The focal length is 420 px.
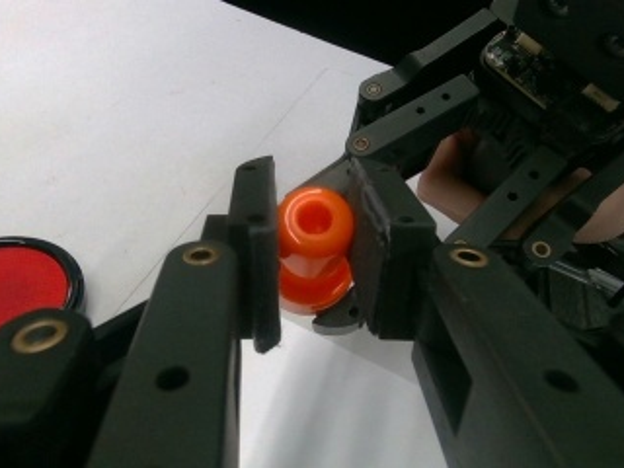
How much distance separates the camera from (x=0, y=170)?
9.23 inches

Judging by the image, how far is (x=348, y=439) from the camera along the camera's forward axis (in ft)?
0.618

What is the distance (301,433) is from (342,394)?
0.028m

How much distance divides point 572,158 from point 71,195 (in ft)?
0.792

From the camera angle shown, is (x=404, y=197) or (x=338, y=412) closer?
(x=404, y=197)

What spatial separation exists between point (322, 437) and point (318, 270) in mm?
114

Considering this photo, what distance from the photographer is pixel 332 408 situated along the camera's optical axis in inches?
7.72

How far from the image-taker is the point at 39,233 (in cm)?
21.4

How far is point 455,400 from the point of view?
0.239 feet

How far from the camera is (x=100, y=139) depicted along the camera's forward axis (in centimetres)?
27.4

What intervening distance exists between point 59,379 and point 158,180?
229 millimetres

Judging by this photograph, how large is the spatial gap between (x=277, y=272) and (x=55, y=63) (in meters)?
0.334

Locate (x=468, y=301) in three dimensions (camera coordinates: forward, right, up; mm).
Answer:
(66, 24, -10)

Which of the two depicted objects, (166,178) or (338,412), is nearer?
(338,412)

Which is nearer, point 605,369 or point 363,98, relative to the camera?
point 605,369

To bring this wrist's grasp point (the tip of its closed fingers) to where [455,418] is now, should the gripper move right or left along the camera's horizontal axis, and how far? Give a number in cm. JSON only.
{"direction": "right", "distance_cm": 2.6}

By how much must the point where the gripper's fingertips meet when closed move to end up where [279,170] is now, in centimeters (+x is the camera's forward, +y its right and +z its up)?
(19.2, -2.0, 4.0)

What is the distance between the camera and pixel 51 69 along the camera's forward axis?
310 mm

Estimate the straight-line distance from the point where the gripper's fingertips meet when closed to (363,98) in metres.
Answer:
0.060

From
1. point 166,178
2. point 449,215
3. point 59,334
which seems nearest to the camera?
point 59,334

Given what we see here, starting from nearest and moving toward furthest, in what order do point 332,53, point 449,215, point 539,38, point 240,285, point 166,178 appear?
point 240,285 < point 539,38 < point 449,215 < point 166,178 < point 332,53

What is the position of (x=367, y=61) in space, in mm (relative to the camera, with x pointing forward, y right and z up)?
(454, 58, 183)

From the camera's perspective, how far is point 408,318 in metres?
0.089

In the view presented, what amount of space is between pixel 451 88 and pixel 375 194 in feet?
0.237

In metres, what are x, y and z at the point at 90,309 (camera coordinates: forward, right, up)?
(0.195, -0.106, -0.036)

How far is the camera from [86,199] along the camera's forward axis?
23.7 centimetres

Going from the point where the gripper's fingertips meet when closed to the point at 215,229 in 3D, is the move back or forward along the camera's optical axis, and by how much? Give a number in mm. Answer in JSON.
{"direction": "back", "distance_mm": 18}
